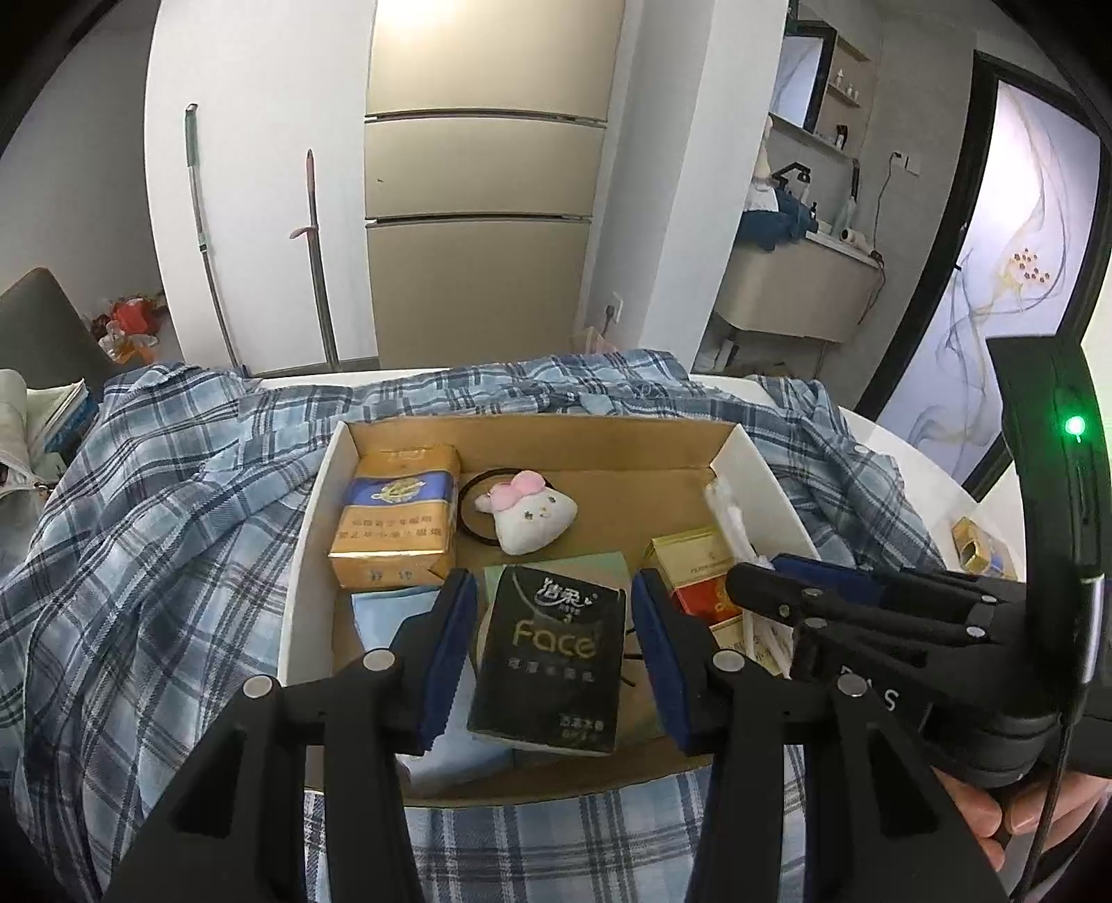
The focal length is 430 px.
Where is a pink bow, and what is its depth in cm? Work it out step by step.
Location: (507, 496)
Edges: (490, 503), (542, 476)
Span in pixels = sqrt((542 - 490)**2 + (503 - 476)**2) = 59 px
Real span ~ 2.9 cm
Depth = focal length * real span / span in pixels = 430 * 2.9 / 59 = 21.1 cm
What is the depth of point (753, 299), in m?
1.22
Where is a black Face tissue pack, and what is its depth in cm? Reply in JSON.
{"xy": [548, 659], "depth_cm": 13.0}
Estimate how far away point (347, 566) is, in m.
0.16
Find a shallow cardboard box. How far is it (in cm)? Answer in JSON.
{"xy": [326, 486], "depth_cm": 18.0}
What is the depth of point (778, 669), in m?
0.15
